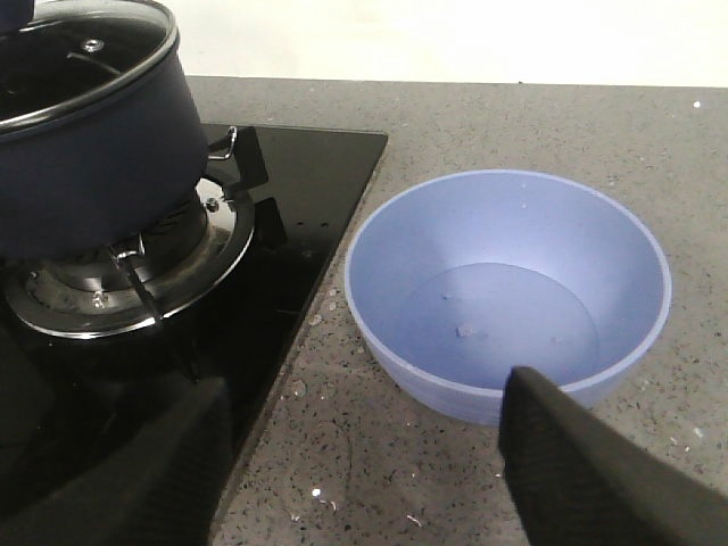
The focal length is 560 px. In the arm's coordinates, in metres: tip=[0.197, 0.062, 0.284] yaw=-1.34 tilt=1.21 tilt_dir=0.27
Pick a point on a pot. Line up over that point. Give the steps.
Pot: pixel (105, 145)
Going straight down, the gripper lands: below the image
Gap right in the image ≈ -0.132 m
Gap up in the image ≈ 0.185 m
Image right, in the arm's axes = (cos(yaw), sin(yaw)) = (cos(-1.34), sin(-1.34)) = (0.229, -0.973)
Image up, in the arm's axes = (-sin(yaw), cos(yaw)) = (0.973, 0.229)
Move = gap right × image right + gap up × image up = -0.132 × (0.229, -0.973) + 0.185 × (0.973, 0.229) = (0.150, 0.171) m
Target = tip + move = (0.197, 0.062) + (0.150, 0.171) = (0.347, 0.233) m
Length of the move = √(0.150² + 0.171²) = 0.227 m
Lined up before moving (within 0.02 m)? 0.227 ≥ 0.02, so no
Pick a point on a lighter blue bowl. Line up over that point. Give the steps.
Lighter blue bowl: pixel (484, 273)
Going straight down, the gripper lands: below the image
Gap right in the image ≈ 0.054 m
Gap up in the image ≈ 0.174 m
Image right, in the arm's axes = (cos(yaw), sin(yaw)) = (cos(-1.34), sin(-1.34)) = (0.229, -0.973)
Image up, in the arm's axes = (-sin(yaw), cos(yaw)) = (0.973, 0.229)
Move = gap right × image right + gap up × image up = 0.054 × (0.229, -0.973) + 0.174 × (0.973, 0.229) = (0.182, -0.013) m
Target = tip + move = (0.197, 0.062) + (0.182, -0.013) = (0.379, 0.049) m
Length of the move = √(0.182² + (-0.013)²) = 0.182 m
Lined up before moving (within 0.02 m)? 0.182 ≥ 0.02, so no
